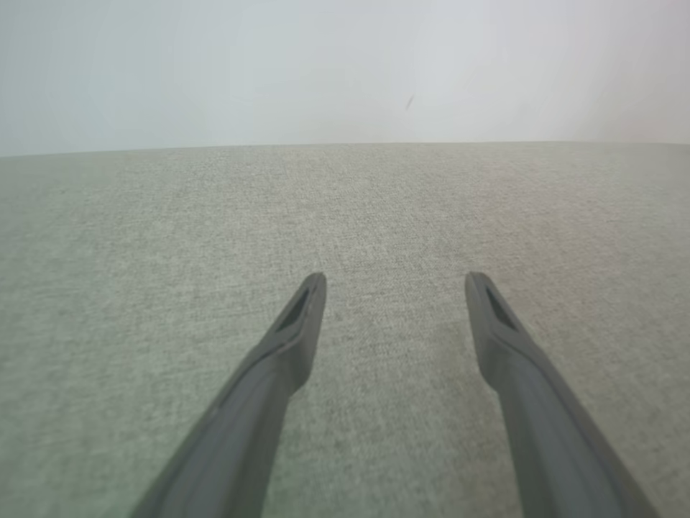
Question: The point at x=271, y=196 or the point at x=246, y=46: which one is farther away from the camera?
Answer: the point at x=246, y=46

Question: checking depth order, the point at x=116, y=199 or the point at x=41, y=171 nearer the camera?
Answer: the point at x=116, y=199

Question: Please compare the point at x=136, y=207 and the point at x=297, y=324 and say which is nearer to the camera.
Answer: the point at x=297, y=324

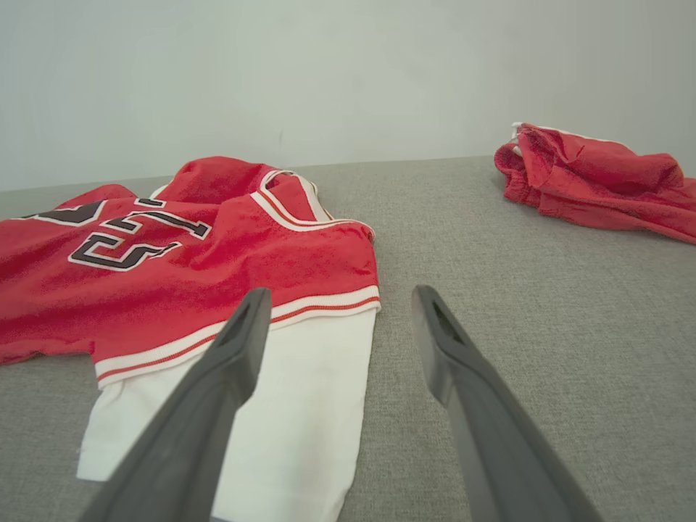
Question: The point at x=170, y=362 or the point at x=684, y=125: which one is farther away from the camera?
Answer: the point at x=684, y=125

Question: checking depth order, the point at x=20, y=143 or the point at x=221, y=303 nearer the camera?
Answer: the point at x=221, y=303

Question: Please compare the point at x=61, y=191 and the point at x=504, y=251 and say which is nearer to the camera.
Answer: the point at x=504, y=251

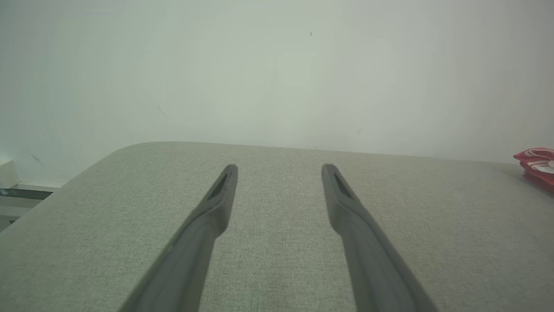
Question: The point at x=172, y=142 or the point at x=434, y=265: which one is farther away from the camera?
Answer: the point at x=172, y=142

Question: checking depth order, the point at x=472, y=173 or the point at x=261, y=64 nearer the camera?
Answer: the point at x=472, y=173

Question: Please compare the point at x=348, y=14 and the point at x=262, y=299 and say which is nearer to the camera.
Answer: the point at x=262, y=299

